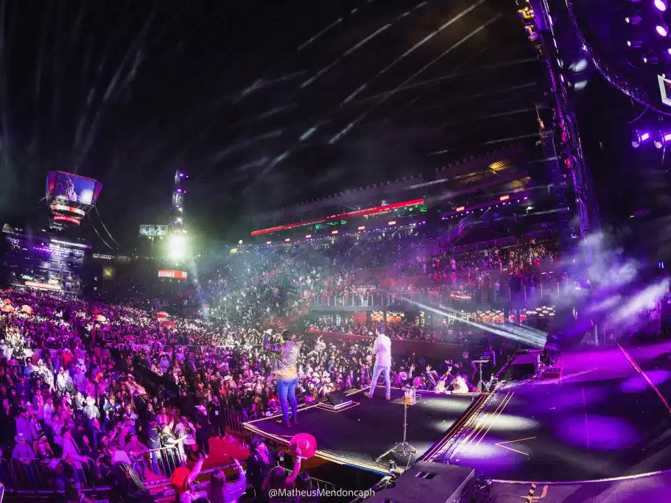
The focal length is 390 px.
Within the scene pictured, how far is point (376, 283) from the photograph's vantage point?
20.3 m

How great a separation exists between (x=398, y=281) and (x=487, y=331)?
16.8ft

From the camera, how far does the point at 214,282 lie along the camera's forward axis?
25.2m

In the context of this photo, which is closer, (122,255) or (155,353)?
(155,353)

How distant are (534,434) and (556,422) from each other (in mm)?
586

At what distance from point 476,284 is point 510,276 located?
1373 mm

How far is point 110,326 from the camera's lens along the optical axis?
37.8 ft

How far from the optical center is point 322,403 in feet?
23.1

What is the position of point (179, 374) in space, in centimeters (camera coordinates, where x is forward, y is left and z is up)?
(950, 386, -304)

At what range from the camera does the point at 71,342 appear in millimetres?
9155

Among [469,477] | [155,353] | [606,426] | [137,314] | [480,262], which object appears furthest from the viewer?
[480,262]

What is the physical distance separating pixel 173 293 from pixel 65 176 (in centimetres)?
743

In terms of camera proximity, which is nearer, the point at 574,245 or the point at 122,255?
the point at 574,245

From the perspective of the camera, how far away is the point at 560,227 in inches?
609

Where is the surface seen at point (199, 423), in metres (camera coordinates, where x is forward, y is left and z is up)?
(7.24, 2.56, -3.22)

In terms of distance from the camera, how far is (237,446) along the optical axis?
6.79 meters

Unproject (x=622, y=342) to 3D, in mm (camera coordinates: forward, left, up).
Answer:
(13371, -9548, -3024)

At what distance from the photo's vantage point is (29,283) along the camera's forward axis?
34.9ft

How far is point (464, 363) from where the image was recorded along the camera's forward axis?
40.8ft

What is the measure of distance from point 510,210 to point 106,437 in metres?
18.1

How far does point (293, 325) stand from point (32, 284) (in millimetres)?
11442

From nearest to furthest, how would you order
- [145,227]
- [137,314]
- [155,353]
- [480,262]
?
[155,353] < [137,314] < [480,262] < [145,227]

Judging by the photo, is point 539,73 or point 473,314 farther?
point 473,314
